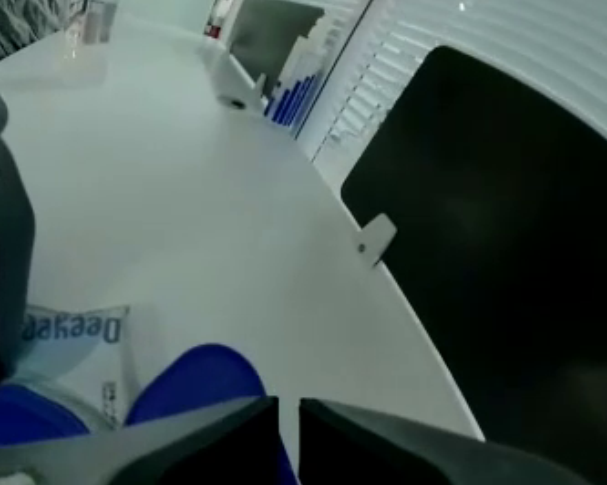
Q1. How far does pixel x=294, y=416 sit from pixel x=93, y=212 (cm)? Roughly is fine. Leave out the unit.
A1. 23

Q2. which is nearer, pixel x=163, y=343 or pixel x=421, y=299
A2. pixel x=163, y=343

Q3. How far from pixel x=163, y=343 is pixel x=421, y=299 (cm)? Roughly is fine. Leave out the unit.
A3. 24

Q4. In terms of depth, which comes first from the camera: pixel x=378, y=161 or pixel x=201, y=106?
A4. pixel x=378, y=161

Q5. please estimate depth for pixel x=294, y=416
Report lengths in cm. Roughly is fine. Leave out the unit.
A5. 17

